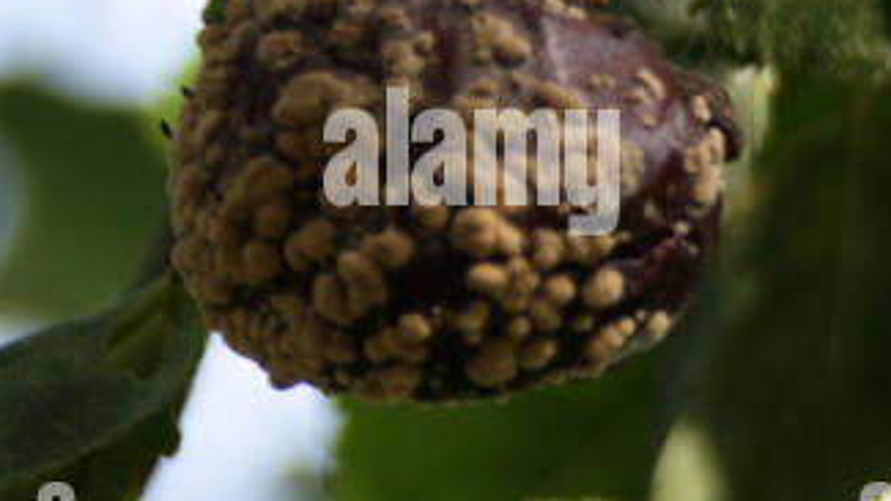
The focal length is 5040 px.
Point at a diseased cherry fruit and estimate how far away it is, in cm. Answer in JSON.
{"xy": [437, 184], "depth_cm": 16.7}
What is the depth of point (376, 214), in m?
0.167
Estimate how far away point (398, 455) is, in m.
0.223
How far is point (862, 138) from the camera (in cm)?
21.5
